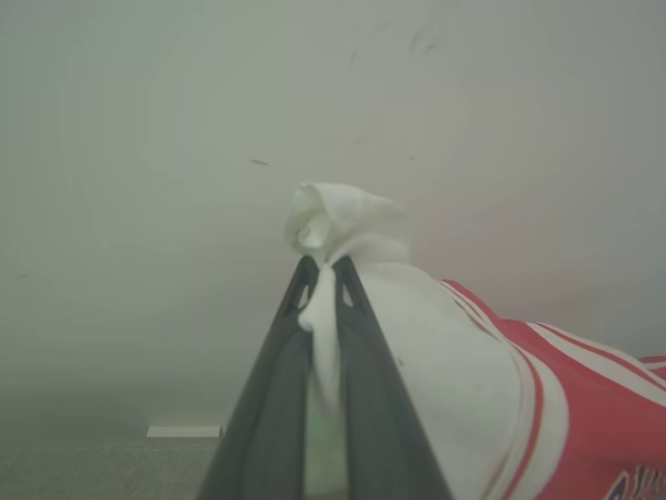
Out of the spot at pixel <209, 310> and the spot at pixel <352, 164>, which one is the farther away? Reply in plain English. -> The spot at pixel <209, 310>, by depth.
Is the spot at pixel <51, 355> set back farther from the camera than the spot at pixel <491, 257>? Write 1 for yes and 0 for no. -> 1
distance from camera to the spot at pixel <91, 407>? I need it in m. Reply in plain English. -> It's roughly 0.374 meters from the lens.
How long would a straight line from the spot at pixel <51, 355> to the spot at pixel <491, 257> be? I need it in m. Reply in plain English. -> Roughly 0.442 meters.
What's the camera depth reading for the spot at pixel <126, 54>? I need it in m. Reply in plain English. -> 0.218 meters or so.
depth from camera for the spot at pixel <134, 177>
I need it in m. Reply in plain English. -> 0.259 meters, roughly.
